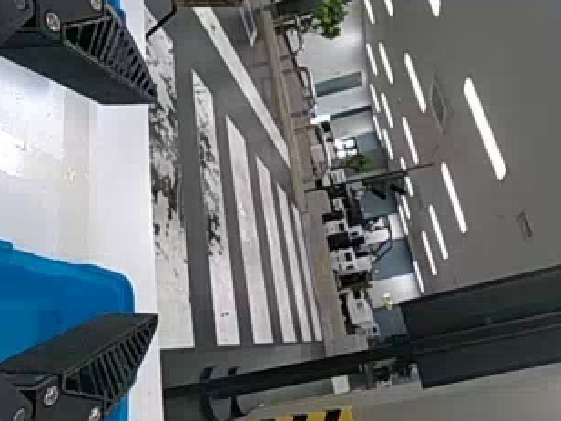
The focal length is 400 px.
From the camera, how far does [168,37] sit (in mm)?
3060

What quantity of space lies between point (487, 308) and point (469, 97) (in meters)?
3.902

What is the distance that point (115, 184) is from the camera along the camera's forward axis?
62.6cm

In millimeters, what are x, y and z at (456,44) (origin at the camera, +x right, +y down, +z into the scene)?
(2196, -2073, 4790)

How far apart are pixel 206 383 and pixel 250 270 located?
202.8 centimetres

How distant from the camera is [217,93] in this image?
12.972 ft

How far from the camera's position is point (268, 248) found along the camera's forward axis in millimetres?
4471

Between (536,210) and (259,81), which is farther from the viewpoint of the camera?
(259,81)

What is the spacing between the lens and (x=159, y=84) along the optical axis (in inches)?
105.56

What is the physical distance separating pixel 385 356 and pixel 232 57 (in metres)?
4.424

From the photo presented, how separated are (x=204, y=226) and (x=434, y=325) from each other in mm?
1799

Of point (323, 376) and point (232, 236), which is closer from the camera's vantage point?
point (323, 376)

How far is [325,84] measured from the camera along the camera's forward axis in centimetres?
849.1

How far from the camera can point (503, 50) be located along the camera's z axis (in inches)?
142.35

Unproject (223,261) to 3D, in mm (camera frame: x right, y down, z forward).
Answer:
(-434, 389, 3052)

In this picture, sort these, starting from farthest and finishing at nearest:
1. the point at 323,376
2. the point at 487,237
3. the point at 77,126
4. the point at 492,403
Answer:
the point at 487,237 → the point at 492,403 → the point at 323,376 → the point at 77,126

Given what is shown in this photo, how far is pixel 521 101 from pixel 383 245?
20.821ft

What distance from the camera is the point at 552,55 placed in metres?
2.852

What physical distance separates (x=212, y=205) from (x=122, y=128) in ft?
8.066

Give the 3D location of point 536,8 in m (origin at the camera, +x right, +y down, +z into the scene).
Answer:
(1.978, -1.566, 2.921)

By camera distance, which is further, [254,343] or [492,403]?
[254,343]

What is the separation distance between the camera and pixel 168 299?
217.0cm

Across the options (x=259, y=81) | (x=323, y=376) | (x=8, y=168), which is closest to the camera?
(x=8, y=168)
